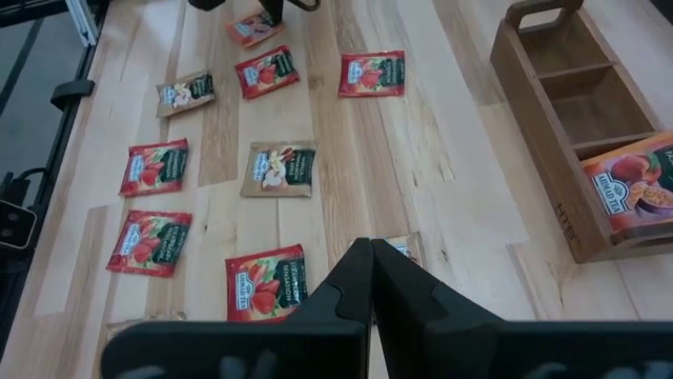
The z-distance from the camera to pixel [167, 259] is 33 cm.
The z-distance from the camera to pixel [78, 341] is 31 cm.
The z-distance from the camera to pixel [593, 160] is 27 cm.
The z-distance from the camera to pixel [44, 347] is 32 cm.
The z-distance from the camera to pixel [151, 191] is 37 cm.
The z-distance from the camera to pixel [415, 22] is 43 cm.
